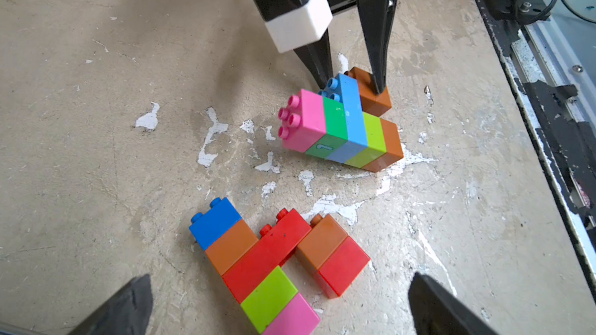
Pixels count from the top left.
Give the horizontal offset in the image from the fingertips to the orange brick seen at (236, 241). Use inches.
1.2 in to the left
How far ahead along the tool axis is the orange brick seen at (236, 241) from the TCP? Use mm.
about 70 mm
